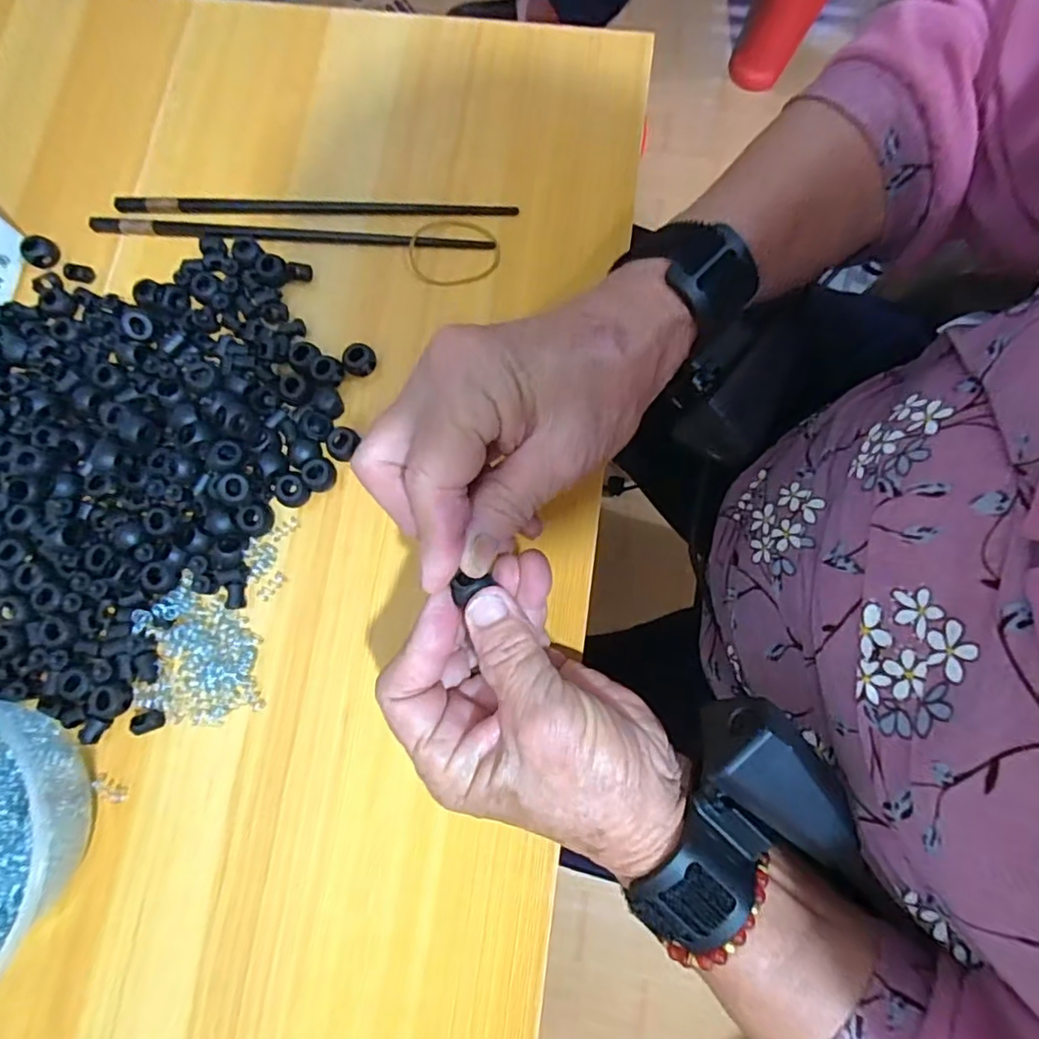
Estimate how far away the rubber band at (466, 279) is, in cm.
33.4
